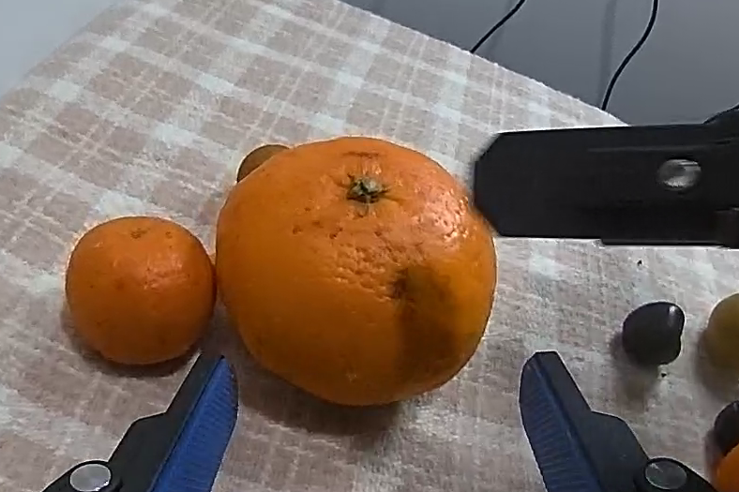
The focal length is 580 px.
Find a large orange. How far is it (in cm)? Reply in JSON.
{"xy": [354, 257], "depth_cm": 12.3}
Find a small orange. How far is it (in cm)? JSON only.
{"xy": [140, 278], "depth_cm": 12.6}
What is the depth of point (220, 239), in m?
0.139
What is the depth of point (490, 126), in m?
0.274
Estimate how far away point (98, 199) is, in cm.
17.1
